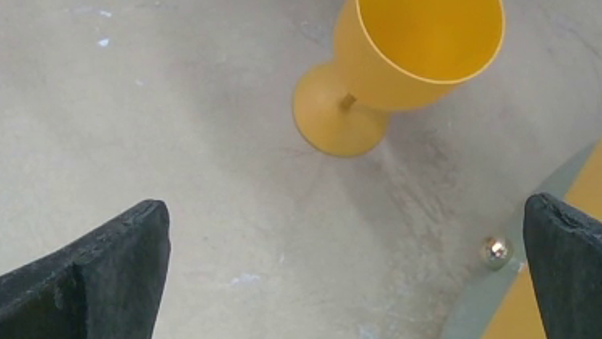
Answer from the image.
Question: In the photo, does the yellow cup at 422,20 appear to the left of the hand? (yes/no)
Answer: No

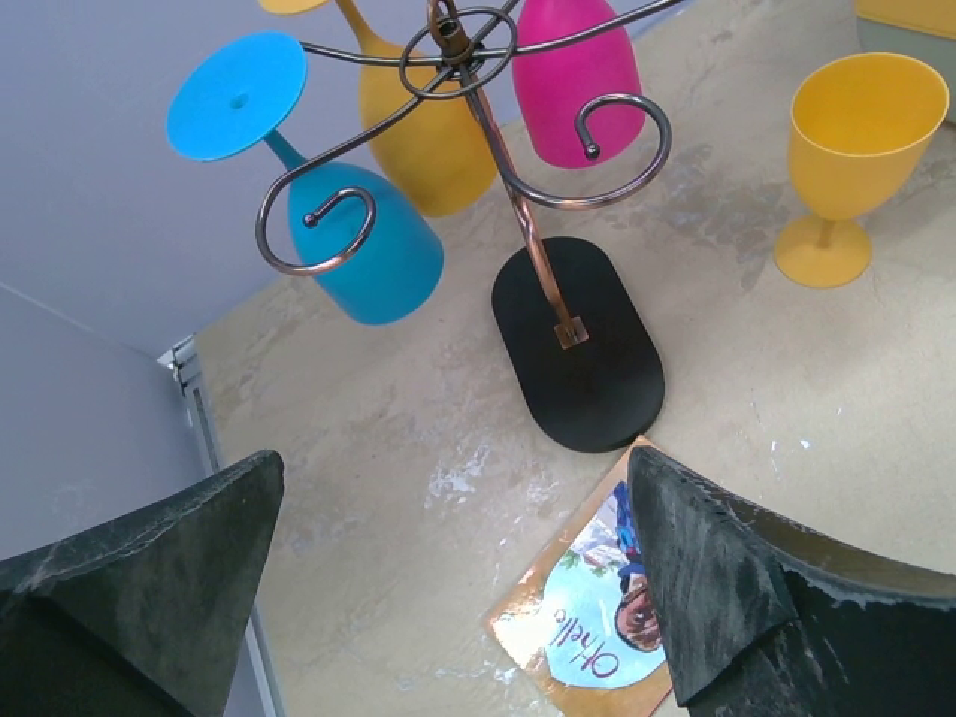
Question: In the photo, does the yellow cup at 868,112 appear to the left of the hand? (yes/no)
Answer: No

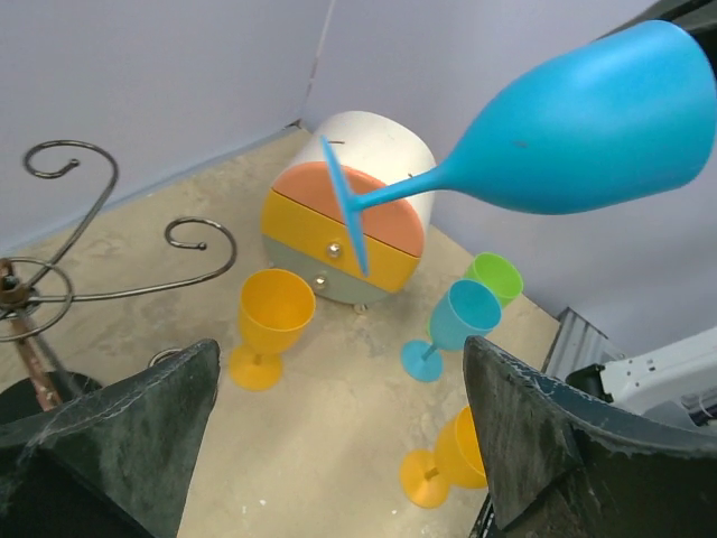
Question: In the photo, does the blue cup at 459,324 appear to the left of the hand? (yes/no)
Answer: No

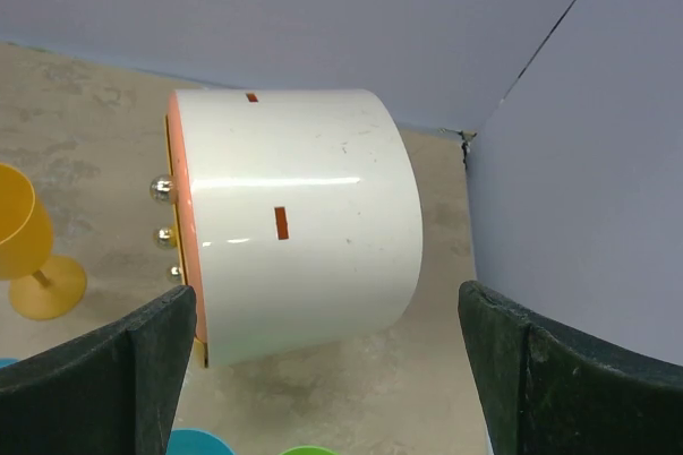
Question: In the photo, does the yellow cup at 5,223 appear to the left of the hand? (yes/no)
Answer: Yes

